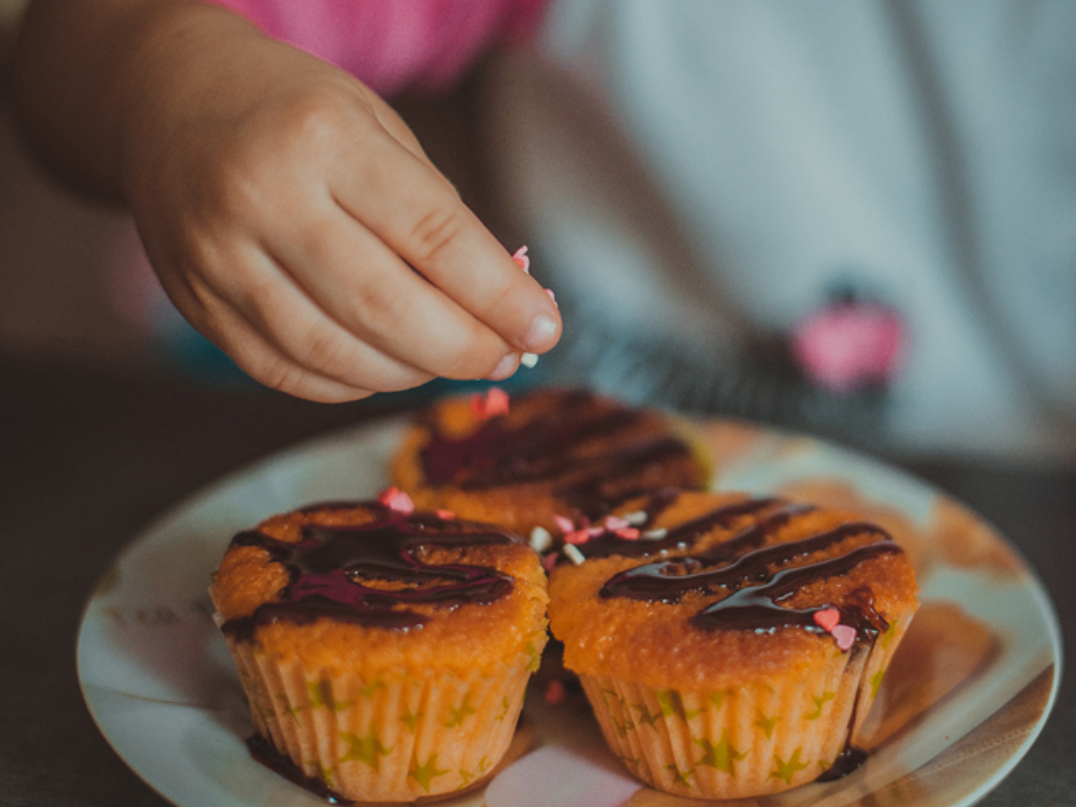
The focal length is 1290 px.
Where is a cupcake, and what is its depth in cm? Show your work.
Pixel: (731, 636)
Opposite edges: (560, 639), (902, 633)
Size in the image = sqrt((902 - 560)^2 + (639 - 633)^2) = 342 px
Physical size: about 6.7 cm
Distance = focal length * physical size / size in the image = 1290 * 6.7 / 342 = 25.3 cm
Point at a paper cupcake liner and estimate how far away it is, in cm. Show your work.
Pixel: (739, 727)
Opposite edges: (607, 743), (867, 710)
Size in the image = sqrt((867 - 607)^2 + (743 - 710)^2) = 262 px
Physical size: about 5.1 cm
Distance = focal length * physical size / size in the image = 1290 * 5.1 / 262 = 25.1 cm
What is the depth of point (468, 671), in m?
0.242
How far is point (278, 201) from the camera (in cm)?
21.9
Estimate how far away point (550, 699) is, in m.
0.278
